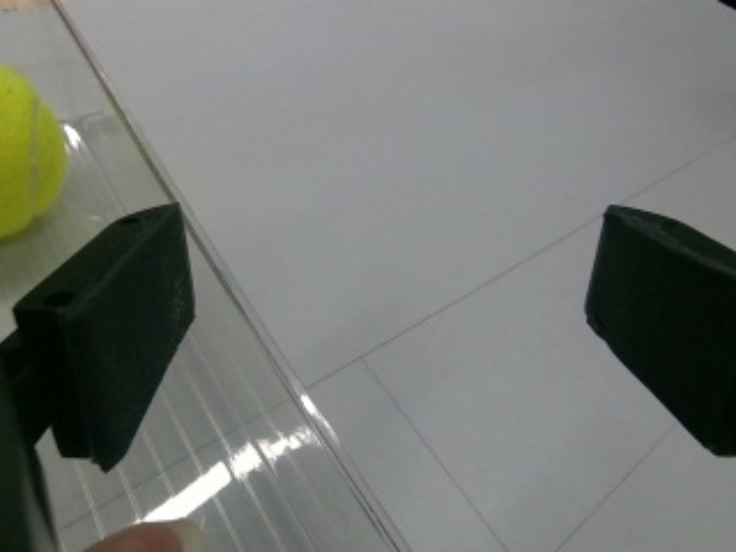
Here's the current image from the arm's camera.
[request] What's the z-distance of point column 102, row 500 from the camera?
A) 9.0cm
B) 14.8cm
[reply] B
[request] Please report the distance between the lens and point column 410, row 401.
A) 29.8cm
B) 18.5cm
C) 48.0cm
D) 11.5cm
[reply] B
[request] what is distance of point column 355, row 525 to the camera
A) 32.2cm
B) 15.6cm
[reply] B
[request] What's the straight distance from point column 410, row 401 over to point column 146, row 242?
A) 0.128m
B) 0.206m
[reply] A
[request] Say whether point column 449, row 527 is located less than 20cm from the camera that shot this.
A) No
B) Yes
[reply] B
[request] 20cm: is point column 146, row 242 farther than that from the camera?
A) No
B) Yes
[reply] A
